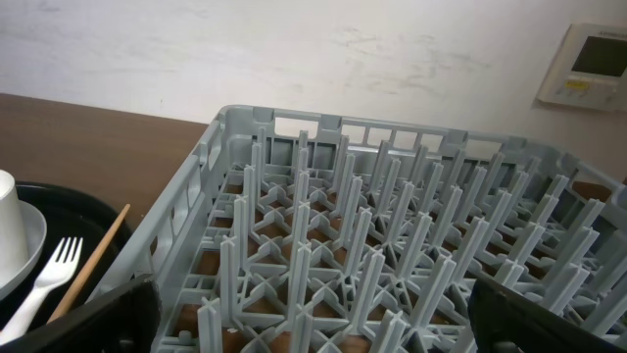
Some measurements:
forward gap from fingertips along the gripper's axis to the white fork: 143 millimeters
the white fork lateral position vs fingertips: left 224 millimeters
